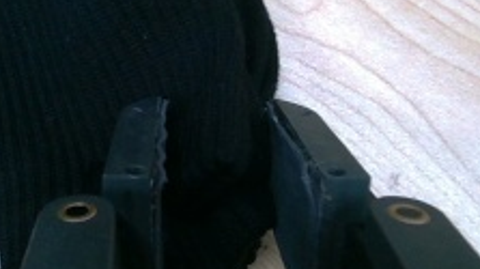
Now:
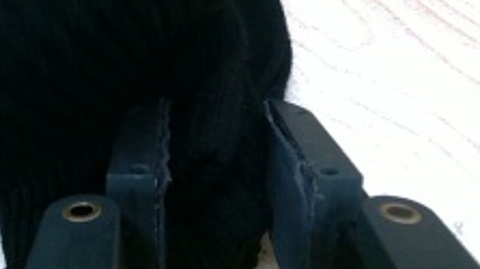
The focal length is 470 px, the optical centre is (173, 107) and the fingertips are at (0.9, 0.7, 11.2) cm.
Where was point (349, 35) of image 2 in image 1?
[300, 0]
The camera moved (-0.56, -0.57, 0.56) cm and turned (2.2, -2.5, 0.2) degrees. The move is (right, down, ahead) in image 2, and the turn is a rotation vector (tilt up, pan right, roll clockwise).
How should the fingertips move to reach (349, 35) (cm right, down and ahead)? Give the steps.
In image 1: (300, 0)
Lens distortion: small
Without the rotation = (300, 0) rotated by (-2.2, 2.5, -0.2) degrees = (321, 17)
Disparity in x = 321 − 349 = -28 px
Pixels from centre = 321 − 173 = 148 px
Depth = (focal length × move right − pixels from centre × move ahead) ÷ disparity = (470 × (-0.56) − 148 × 0.56) ÷ (-28) = (-263.2 − 82.88) ÷ (-28) = -346.08 ÷ (-28) = 12.4 cm
Right of the camera = (x − centre x) × depth ÷ focal length = (349 − 173) × 12.4 ÷ 470 = 4.6 cm
Down from the camera = (y − centre y) × depth ÷ focal length = (35 − 107) × 12.4 ÷ 470 = -1.9 cm
From the fingertips = (right, down, depth) − fingertips = (4.6, -1.9, 12.4) − (0.9, 0.7, 11.2) = (3.7, -2.6, 1.2) cm
Between the fingers? no
